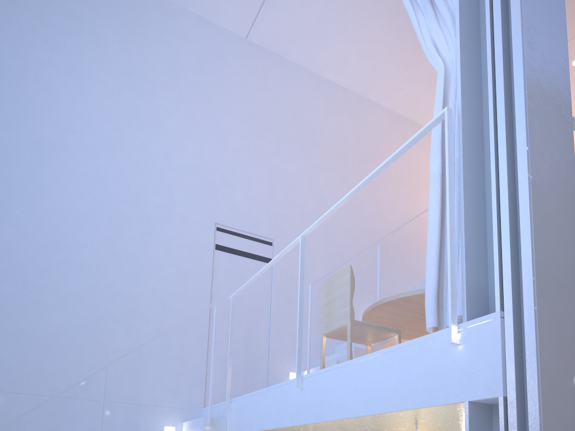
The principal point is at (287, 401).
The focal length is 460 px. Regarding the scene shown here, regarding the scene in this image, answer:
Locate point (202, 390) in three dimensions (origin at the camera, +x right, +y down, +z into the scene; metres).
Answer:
(-0.46, -0.06, 2.49)

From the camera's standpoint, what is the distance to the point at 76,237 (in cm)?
228

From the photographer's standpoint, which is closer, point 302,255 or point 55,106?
point 302,255

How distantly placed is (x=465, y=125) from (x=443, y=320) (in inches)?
16.9

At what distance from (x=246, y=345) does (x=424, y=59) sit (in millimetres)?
2223

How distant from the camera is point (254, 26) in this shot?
2798 mm

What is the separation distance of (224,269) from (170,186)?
0.52 m

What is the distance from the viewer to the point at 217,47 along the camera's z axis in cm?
278

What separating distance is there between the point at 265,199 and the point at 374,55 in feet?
4.00

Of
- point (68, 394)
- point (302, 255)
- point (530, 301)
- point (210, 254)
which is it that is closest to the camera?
point (530, 301)

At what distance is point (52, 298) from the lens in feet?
7.20

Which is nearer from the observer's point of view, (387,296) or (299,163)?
(299,163)

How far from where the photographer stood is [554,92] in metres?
0.92

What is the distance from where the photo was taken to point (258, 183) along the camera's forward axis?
280 cm

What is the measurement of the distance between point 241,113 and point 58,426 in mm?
2127

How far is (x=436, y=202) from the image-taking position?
47.1 inches

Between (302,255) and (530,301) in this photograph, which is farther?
(302,255)

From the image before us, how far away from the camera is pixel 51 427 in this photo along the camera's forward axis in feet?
6.99

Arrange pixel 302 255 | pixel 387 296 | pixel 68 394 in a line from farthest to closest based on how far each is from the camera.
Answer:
pixel 387 296 > pixel 68 394 > pixel 302 255

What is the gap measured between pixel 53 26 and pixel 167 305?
1.50 metres

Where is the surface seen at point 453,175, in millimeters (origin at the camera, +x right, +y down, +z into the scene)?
(360, -490, 1001)

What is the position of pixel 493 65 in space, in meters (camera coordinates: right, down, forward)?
(0.43, -0.70, 0.96)

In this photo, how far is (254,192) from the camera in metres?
2.78
